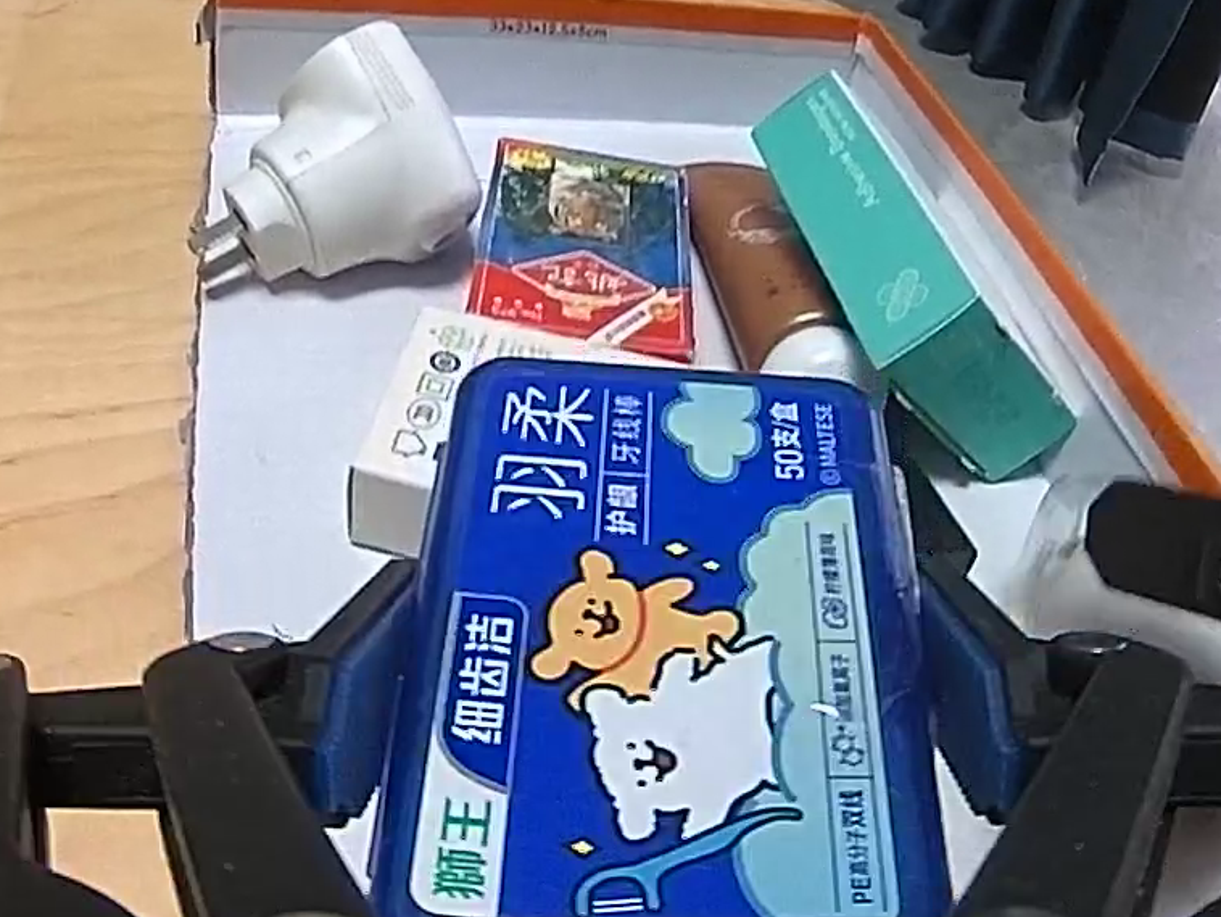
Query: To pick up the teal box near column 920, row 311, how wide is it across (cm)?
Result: roughly 2.9 cm
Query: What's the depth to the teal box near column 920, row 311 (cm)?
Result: 27.2 cm from the camera.
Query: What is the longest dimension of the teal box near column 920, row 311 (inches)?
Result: Roughly 4.8 in.
